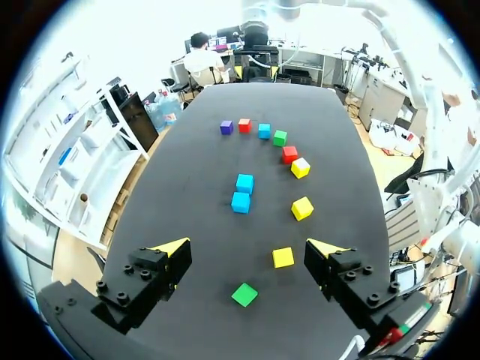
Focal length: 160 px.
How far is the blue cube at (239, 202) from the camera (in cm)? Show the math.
Actual size ≈ 3.8 cm
Opposite edges: (239, 212), (241, 192)
Size in the image = sqrt((241 - 239)^2 + (212 - 192)^2) = 20 px
Depth = focal length * actual size / size in the image = 160 * 3.8 / 20 = 30.4 cm
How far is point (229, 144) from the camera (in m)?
0.44
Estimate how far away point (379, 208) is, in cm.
28.0
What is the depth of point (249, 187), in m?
0.32
